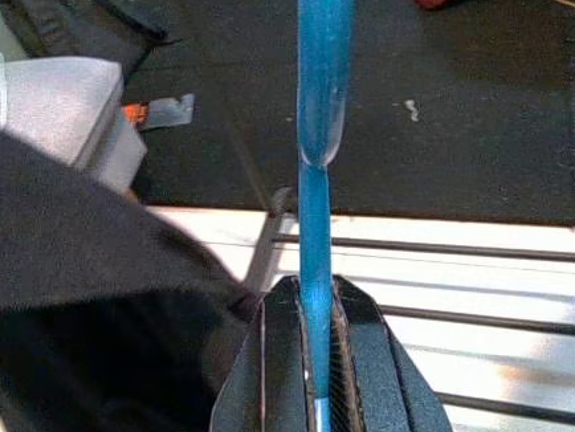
(1) distance from the spot at column 431, row 325 to the spot at column 562, row 84?
A) 22 inches B) 15 inches C) 10 inches D) 7 inches
Solution: A)
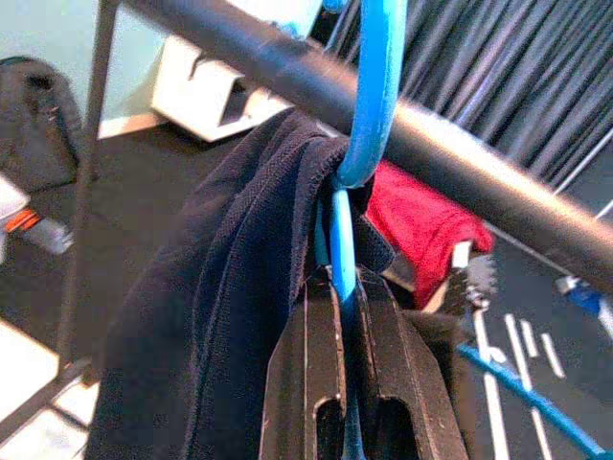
(2) distance from the spot at column 205, row 426 to the spot at column 304, row 296? Round it.
Solution: 2 inches
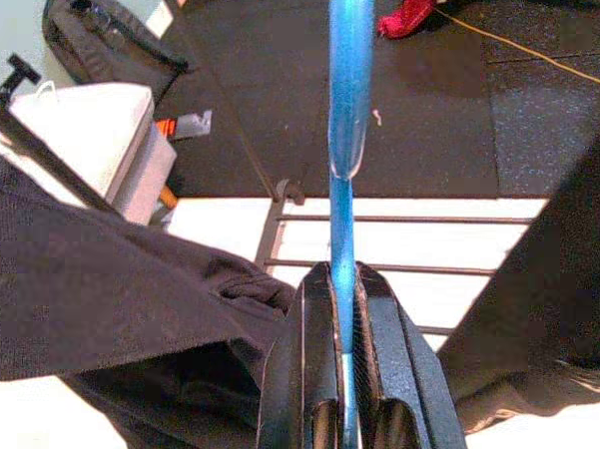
(3) distance from the spot at column 398, row 254 to the spot at column 98, row 78?
A) 8 inches B) 41 inches C) 4 inches D) 19 inches
Solution: B)
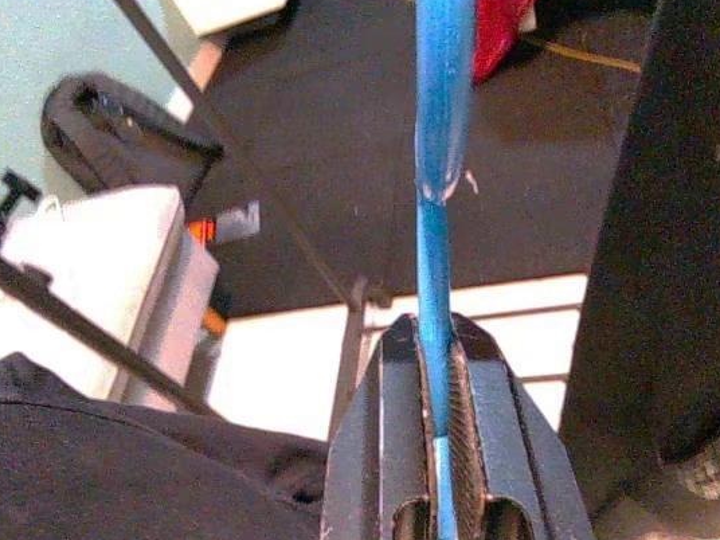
(4) distance from the spot at column 53, row 116 to the spot at column 570, row 509?
A) 556 inches B) 121 inches C) 260 inches D) 57 inches
Solution: D)
